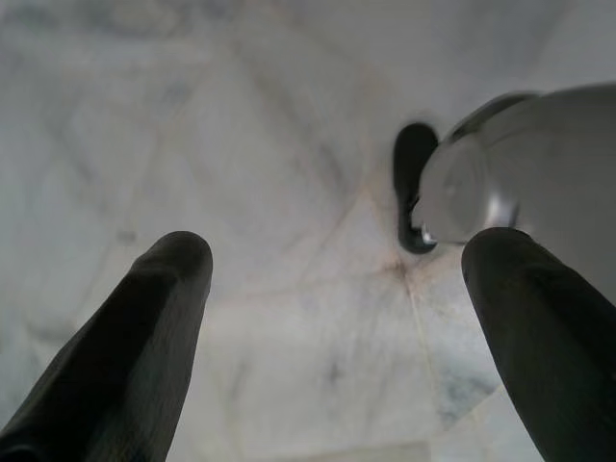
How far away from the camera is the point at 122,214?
2.022 ft

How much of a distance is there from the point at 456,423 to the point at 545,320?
664 millimetres

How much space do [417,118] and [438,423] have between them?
0.481m

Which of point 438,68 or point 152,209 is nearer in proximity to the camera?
point 438,68

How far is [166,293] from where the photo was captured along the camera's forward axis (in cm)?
7.3

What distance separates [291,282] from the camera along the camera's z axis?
0.615 meters

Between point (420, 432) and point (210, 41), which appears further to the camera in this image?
point (420, 432)

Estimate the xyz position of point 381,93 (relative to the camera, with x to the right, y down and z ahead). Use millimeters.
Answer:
(99, -191, 548)

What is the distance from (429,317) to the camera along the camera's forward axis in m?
0.604

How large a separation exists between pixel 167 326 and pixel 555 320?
0.068m

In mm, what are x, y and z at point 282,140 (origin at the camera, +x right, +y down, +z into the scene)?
(-41, -132, 573)

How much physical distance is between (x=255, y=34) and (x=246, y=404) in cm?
58.3

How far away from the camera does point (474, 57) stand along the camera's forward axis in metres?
0.529

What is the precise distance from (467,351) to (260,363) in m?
0.330

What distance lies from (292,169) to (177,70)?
8.60 inches

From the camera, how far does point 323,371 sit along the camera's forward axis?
0.637 meters

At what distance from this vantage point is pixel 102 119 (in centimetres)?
59.0

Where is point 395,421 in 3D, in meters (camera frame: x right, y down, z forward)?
(0.138, 0.313, 0.641)

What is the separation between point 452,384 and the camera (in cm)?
62.0

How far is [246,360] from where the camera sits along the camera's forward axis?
64.8 centimetres

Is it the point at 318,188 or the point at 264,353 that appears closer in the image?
the point at 318,188
